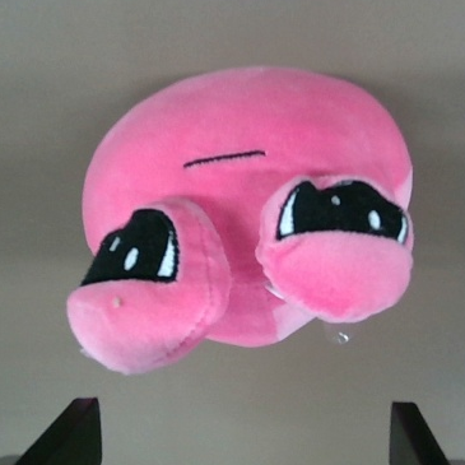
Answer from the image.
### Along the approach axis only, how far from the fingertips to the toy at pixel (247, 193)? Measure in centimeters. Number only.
4.3

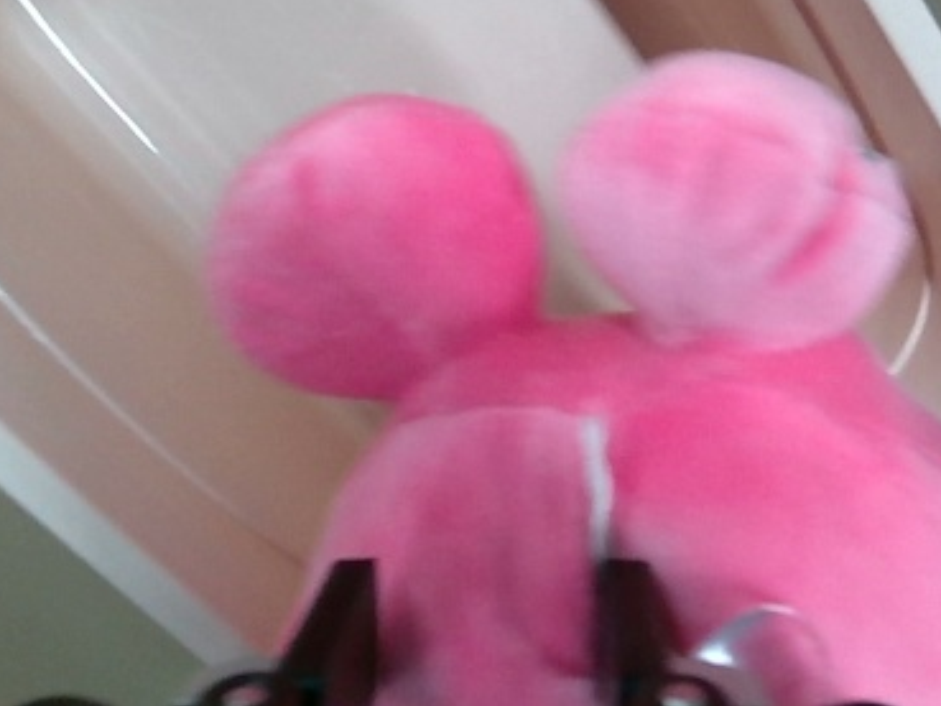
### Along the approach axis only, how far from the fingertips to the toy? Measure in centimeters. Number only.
0.6

